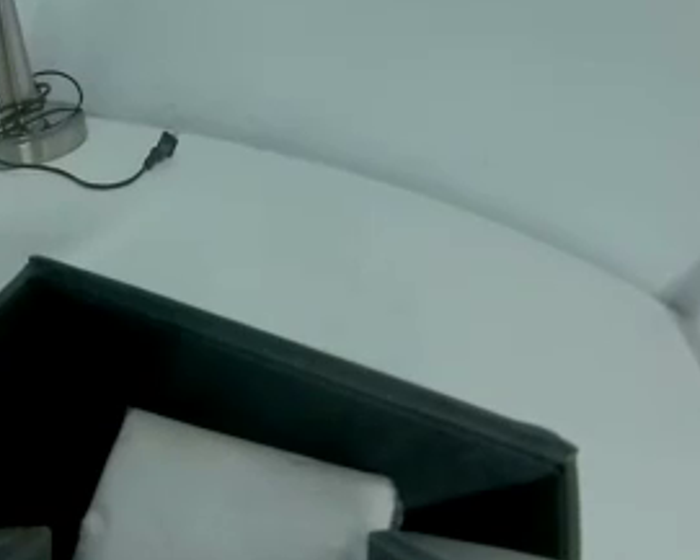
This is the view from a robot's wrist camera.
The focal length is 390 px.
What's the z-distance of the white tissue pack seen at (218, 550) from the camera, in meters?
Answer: 0.09 m
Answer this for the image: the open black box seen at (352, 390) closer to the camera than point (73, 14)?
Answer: yes
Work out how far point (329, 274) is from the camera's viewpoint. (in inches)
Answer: 12 in
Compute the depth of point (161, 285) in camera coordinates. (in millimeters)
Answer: 247 mm
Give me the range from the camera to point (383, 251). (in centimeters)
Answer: 35 cm
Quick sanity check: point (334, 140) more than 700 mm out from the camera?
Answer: no
